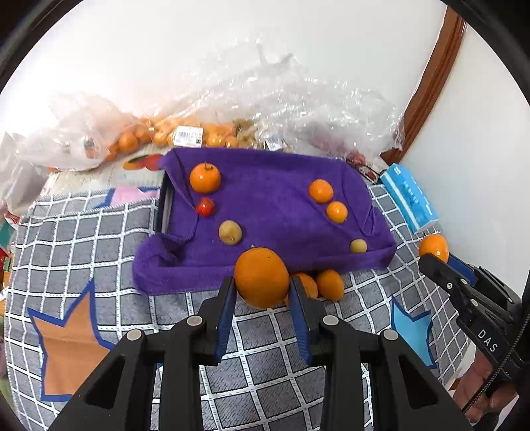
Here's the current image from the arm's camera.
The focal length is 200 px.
If the rule is 'grab the yellow-green fruit at x=230, y=232 unless it is farther from the camera than the orange at x=262, y=277', should the yellow-green fruit at x=230, y=232 be grabbed?
No.
If this image loads line by line from the top down, which of the orange at x=262, y=277 or the red fruit at x=205, y=206 appears on screen first?
The red fruit.
